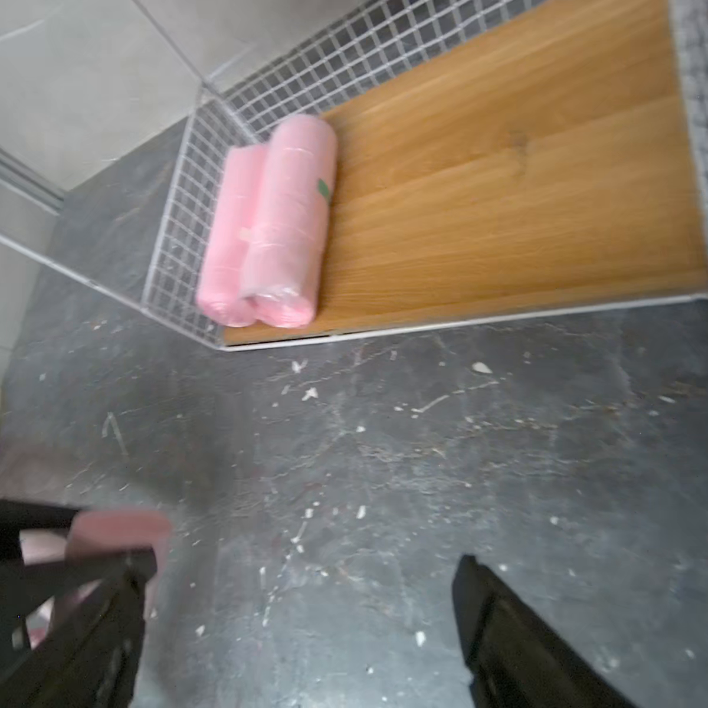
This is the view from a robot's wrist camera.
Question: In the robot's wrist image, does the tool tip move up or down to aim at the pale pink roll seen at x=298, y=175?
a: up
b: down
Answer: a: up

Question: What's the horizontal offset of the pale pink roll seen at x=298, y=175 from the tool tip in this view?
Answer: 0.3in to the left.

Question: How far into the scene is the pale pink roll seen at x=298, y=175, counting from the camera?
a: 10.4in
b: 6.1in
c: 3.6in
Answer: a: 10.4in

